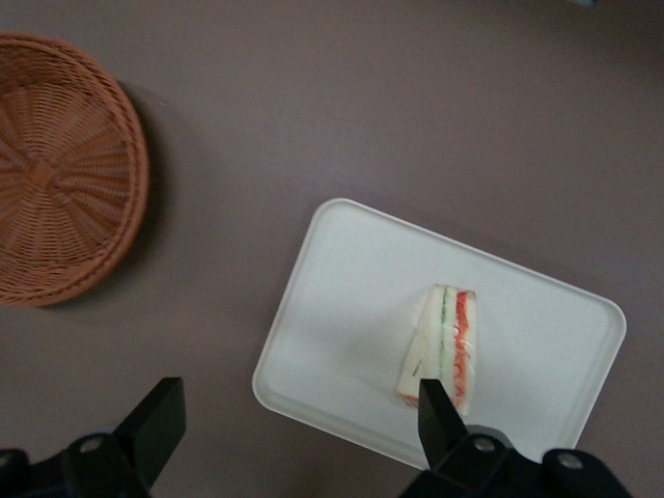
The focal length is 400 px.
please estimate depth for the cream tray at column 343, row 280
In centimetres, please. 47.2 centimetres from the camera.
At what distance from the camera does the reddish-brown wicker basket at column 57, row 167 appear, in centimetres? The camera is 47.1 centimetres from the reddish-brown wicker basket at column 57, row 167.
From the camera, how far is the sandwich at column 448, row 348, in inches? 18.2 inches from the camera.
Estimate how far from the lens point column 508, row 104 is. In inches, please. I'd say 17.8 inches.
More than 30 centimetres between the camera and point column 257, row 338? yep
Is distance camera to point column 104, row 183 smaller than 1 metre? yep
